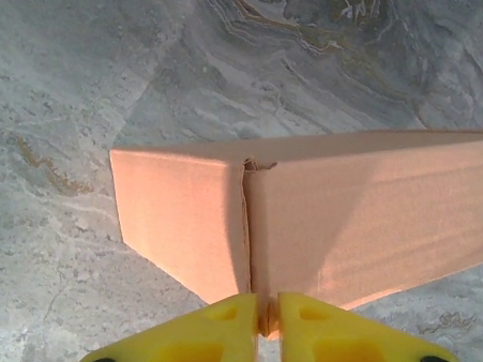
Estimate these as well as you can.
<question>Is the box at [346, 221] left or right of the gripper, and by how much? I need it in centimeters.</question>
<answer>The off-center distance of the box at [346, 221] from the gripper centerline is 2.0 cm right.</answer>
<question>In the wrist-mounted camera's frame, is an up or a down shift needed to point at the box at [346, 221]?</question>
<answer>For the jaws to point directly at the box at [346, 221], the camera frame direction is up.</answer>
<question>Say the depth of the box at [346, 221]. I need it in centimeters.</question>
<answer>From where the picture was taken, the box at [346, 221] is about 10.4 cm away.</answer>
